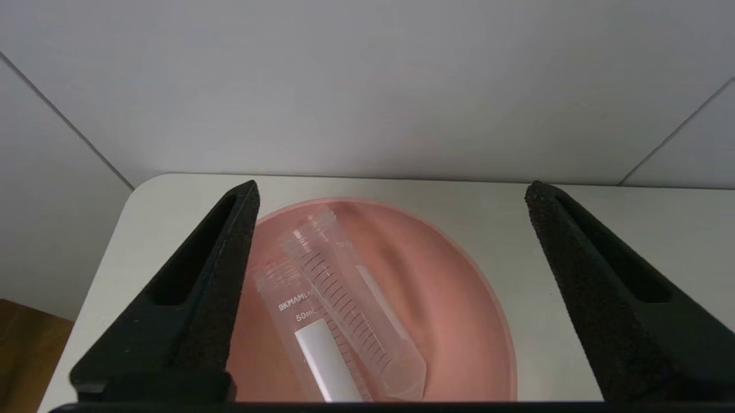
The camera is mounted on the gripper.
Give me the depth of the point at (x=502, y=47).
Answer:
7.5 inches.
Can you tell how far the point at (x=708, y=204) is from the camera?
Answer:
It's about 11.0 inches away.
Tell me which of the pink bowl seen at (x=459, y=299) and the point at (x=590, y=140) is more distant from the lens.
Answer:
Probably the point at (x=590, y=140).
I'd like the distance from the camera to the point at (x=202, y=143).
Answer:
Looks like 10.2 inches.
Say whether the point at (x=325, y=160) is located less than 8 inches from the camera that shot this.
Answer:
No.
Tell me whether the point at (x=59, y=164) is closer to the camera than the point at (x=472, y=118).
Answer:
No.
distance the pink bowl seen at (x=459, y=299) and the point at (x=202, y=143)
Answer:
Roughly 7.8 inches in a straight line.
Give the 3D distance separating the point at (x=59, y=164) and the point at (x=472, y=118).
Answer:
It's about 12.1 inches.
